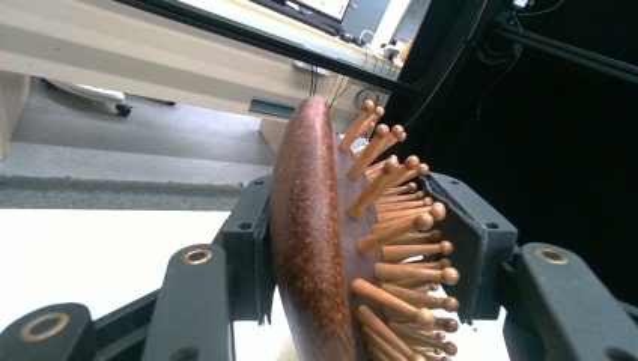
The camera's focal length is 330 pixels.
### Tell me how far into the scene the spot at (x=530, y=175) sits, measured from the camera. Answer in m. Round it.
about 1.17 m

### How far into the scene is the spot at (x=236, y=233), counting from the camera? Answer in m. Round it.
about 0.08 m

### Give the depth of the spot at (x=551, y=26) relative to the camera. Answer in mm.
about 1099 mm

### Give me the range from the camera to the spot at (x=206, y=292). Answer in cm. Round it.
about 6 cm

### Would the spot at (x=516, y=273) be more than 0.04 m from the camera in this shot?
yep

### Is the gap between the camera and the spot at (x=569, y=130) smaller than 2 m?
yep

